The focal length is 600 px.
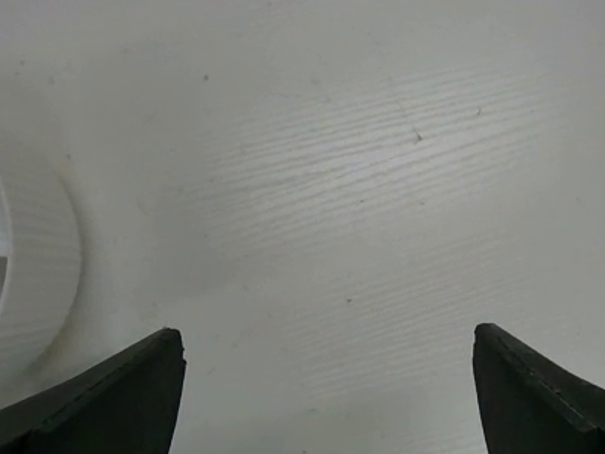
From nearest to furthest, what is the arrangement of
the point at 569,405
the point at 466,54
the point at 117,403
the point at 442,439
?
1. the point at 569,405
2. the point at 117,403
3. the point at 442,439
4. the point at 466,54

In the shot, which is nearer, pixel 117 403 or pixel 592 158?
pixel 117 403

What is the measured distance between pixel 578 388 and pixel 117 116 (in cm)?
29.9

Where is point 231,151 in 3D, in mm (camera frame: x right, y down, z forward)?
(-38, -42, 336)

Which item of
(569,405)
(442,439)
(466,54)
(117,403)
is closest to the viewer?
(569,405)

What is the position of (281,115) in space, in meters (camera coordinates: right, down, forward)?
(-0.011, -0.062, 0.337)

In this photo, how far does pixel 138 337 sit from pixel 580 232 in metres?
0.253

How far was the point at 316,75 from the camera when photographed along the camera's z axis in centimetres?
33.9

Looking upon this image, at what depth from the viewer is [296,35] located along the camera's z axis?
34.1 centimetres

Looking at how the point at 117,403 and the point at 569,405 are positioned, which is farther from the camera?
the point at 117,403

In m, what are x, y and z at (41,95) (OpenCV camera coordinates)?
(-0.143, -0.072, 0.342)

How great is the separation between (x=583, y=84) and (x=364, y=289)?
17.2cm

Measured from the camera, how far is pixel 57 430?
0.087 m

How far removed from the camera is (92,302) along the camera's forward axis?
0.330 metres

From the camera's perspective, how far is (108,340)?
1.076ft

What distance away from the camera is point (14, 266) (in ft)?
0.786

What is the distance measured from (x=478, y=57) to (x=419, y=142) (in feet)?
0.196

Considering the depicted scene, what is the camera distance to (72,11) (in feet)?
1.136

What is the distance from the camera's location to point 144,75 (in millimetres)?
342

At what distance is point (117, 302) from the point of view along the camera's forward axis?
0.330 meters

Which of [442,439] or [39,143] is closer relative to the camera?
[442,439]

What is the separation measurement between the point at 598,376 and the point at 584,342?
0.069 ft

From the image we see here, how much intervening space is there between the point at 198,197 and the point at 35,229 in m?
0.095
